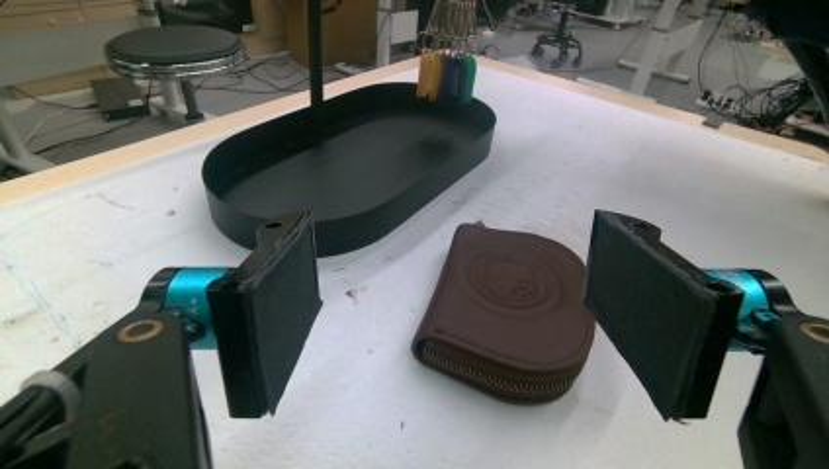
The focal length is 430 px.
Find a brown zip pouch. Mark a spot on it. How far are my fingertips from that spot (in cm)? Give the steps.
Where the fingertips would meet: pixel (450, 262), depth ≈ 11.4 cm
Brown zip pouch: pixel (507, 327), depth ≈ 21.1 cm
Forward = object depth - fingertip depth = 21.1 - 11.4 = 9.7 cm
Right of the fingertips ≈ 3.6 cm
Down from the fingertips ≈ 3.9 cm
Distance = sqrt(forward^2 + right^2 + down^2) = sqrt(9.7^2 + 3.6^2 + 3.9^2) = 11.1 cm
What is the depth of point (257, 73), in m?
2.389
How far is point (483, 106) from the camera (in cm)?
44.2
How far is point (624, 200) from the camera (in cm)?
37.1
